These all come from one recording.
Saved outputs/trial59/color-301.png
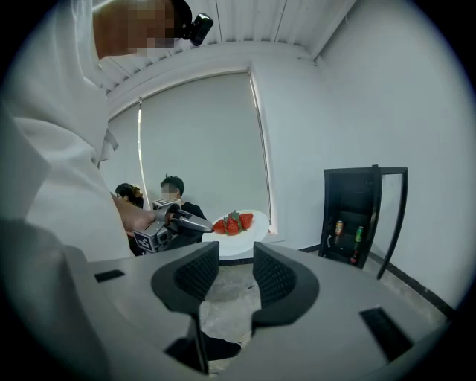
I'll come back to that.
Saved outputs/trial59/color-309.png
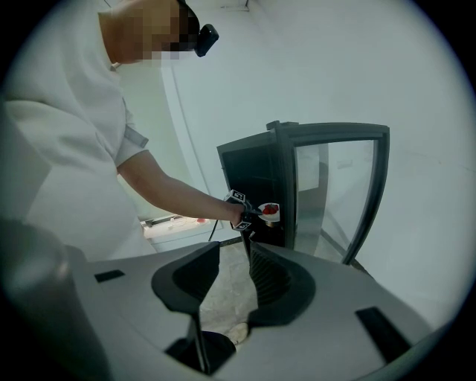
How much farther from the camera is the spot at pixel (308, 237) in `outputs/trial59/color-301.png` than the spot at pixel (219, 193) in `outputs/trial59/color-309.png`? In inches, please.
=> 7.2 inches.
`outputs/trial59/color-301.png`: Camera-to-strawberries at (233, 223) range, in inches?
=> 10.1 inches.
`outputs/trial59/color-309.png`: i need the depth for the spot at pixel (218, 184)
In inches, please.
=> 40.0 inches.
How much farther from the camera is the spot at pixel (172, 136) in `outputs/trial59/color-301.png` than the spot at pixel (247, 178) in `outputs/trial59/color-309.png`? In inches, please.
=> 26.9 inches.
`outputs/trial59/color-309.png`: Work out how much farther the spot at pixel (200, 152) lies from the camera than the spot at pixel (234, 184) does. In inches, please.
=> 12.4 inches.
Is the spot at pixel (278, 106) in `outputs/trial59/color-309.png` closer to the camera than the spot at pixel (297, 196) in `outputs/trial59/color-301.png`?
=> Yep.
